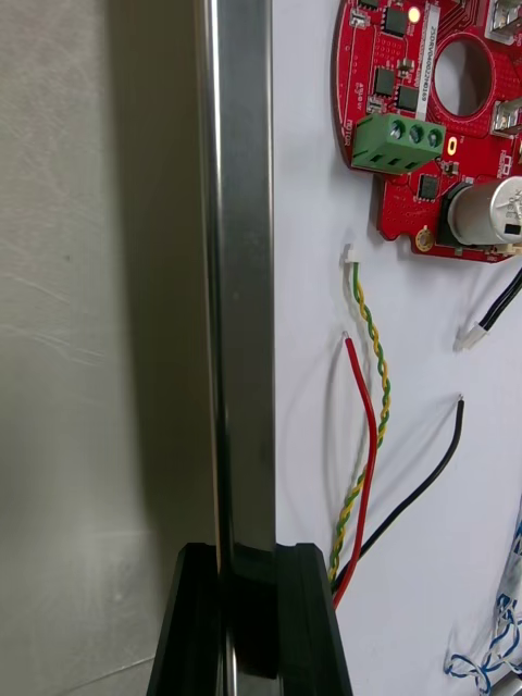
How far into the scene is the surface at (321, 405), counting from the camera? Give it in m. 0.132 meters.
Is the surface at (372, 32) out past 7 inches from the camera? No.
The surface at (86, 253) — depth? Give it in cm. 9.1 centimeters.
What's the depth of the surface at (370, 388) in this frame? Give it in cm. 13.7 centimeters.
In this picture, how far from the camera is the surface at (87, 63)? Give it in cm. 8.4 centimeters.
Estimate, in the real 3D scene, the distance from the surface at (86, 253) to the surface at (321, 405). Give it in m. 0.080 meters.
